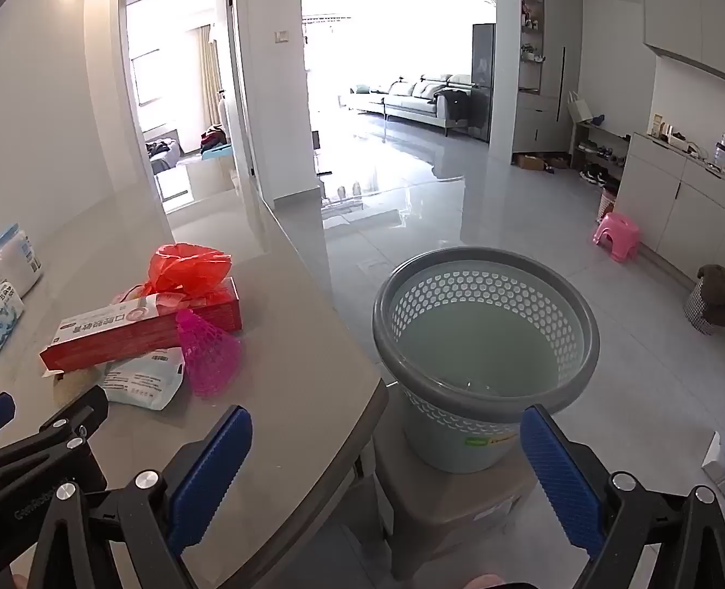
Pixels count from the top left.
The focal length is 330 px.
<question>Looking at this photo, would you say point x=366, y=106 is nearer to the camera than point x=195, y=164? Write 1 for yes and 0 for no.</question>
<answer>0</answer>
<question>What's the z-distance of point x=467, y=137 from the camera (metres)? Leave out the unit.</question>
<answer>4.09</answer>
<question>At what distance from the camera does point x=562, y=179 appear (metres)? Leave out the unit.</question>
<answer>2.84</answer>
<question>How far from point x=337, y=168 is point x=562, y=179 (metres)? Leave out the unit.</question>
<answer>2.29</answer>
